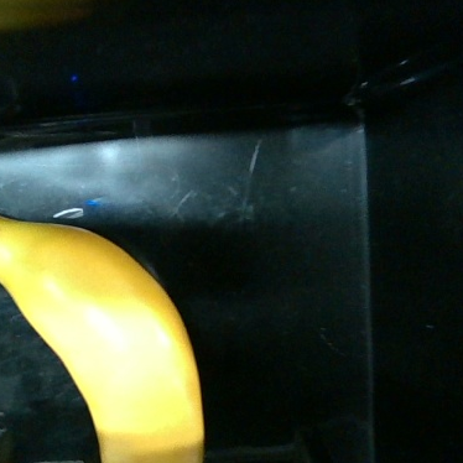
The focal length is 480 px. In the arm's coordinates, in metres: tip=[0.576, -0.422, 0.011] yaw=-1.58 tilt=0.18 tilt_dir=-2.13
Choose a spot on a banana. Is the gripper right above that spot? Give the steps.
Banana: at (103, 353)
Spot straight below the gripper: (155, 439)
Gap right in the image ~ -0.015 m
Gap up in the image ~ 0.040 m
Image right, in the arm's axes = (cos(yaw), sin(yaw)) = (cos(-1.58), sin(-1.58)) = (-0.009, -1.000)
Image up, in the arm's axes = (-sin(yaw), cos(yaw)) = (1.000, -0.009)
Move = gap right * image right + gap up * image up = -0.015 * (-0.009, -1.000) + 0.040 * (1.000, -0.009) = (0.040, 0.015) m
Goal = tip + move = (0.576, -0.422) + (0.040, 0.015) = (0.616, -0.407) m
Length of the move = sqrt(0.040**2 + 0.015**2) = 0.043 m
Lined up (within 0.02 m)? 0.043 >= 0.02, so no
